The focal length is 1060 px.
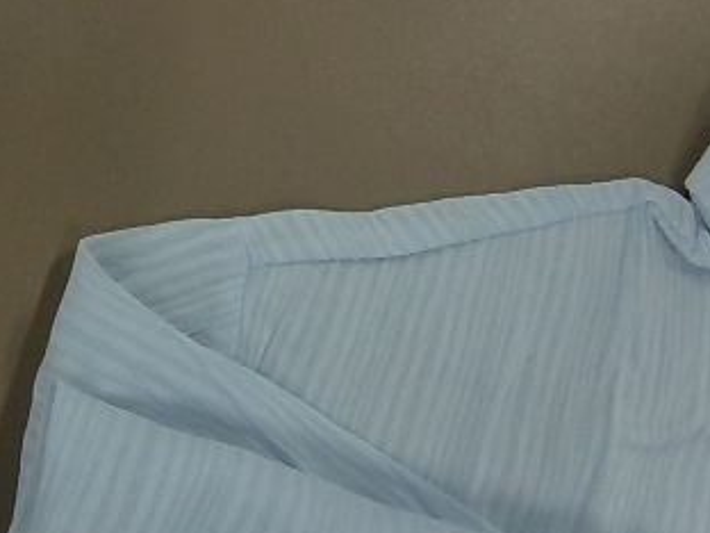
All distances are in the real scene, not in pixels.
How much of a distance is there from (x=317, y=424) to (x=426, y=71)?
11.8 centimetres

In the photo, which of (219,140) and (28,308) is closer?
(28,308)

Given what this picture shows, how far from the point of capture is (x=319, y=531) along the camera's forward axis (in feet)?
0.981

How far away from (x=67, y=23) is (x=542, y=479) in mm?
196

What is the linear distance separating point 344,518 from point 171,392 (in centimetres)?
6.0

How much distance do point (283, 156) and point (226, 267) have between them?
40 mm

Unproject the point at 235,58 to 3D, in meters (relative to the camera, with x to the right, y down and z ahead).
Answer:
(-0.036, -0.064, 0.320)

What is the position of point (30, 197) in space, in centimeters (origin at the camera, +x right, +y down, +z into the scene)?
(-9.1, -1.9, 29.0)

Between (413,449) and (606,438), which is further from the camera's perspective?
(606,438)

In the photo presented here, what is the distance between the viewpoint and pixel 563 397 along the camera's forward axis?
33.5 centimetres

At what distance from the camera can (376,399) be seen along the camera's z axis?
0.314m

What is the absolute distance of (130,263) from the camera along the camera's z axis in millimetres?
296

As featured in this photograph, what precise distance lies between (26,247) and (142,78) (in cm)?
6.2

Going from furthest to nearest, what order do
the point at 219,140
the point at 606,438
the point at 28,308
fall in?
1. the point at 606,438
2. the point at 219,140
3. the point at 28,308

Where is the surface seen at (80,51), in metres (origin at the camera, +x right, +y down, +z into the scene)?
(-0.081, -0.063, 0.303)

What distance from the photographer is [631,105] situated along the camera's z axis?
36.6 centimetres

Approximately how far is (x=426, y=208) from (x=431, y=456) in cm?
7.5

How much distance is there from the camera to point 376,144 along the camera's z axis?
1.084 feet

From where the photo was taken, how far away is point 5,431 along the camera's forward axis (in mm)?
276

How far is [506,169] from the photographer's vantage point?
13.57 inches

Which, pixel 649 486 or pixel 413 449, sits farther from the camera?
pixel 649 486

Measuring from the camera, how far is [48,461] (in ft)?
0.907

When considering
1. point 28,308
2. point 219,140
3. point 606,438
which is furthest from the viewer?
point 606,438
